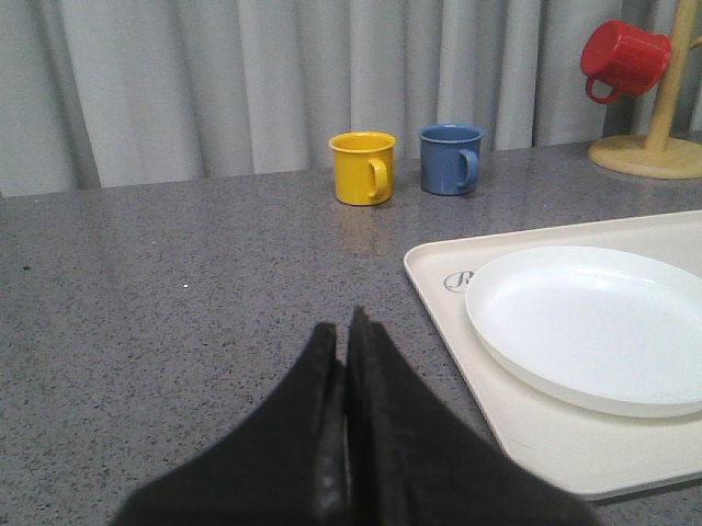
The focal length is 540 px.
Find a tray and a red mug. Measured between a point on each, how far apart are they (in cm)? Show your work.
Tray: pixel (598, 455), depth: about 29.0 cm
Red mug: pixel (625, 57), depth: about 61.7 cm
Gap across the image: about 36.9 cm
Depth gap = 61.7 - 29.0 = 32.7 cm
Distance = sqrt(gap across the image^2 + depth gap^2) = sqrt(36.9^2 + 32.7^2) = 49.3 cm
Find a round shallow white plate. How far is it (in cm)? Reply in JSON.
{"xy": [596, 326], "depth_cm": 38.8}
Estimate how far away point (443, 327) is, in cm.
37.9
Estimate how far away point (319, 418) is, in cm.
7.8
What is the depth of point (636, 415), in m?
0.305
